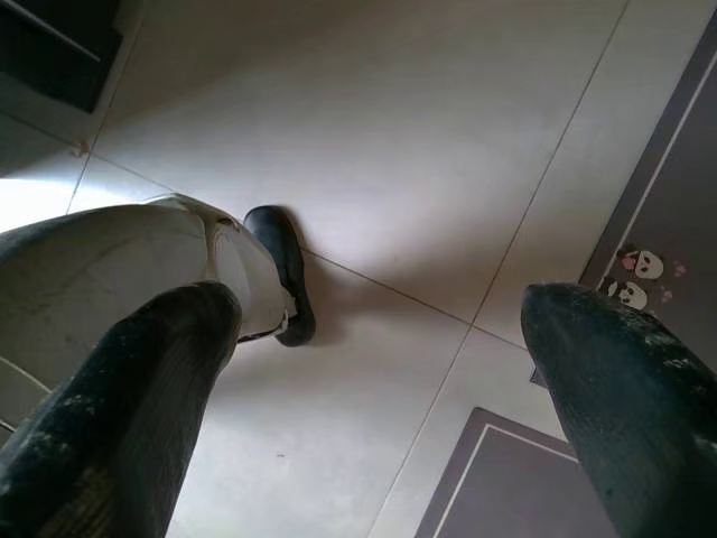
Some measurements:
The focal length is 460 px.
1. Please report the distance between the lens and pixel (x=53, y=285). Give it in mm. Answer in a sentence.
It's roughly 138 mm from the lens.
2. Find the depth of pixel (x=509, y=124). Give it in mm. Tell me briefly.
Approximately 594 mm.
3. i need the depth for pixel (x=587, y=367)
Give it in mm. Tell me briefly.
Close to 76 mm.
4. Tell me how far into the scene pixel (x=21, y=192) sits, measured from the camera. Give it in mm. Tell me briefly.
Close to 633 mm.
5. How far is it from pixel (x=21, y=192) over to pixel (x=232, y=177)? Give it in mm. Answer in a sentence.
They're about 306 mm apart.
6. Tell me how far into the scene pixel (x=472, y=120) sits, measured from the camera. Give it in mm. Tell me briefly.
Around 594 mm.
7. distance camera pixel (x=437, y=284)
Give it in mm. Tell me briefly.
Estimated at 619 mm.
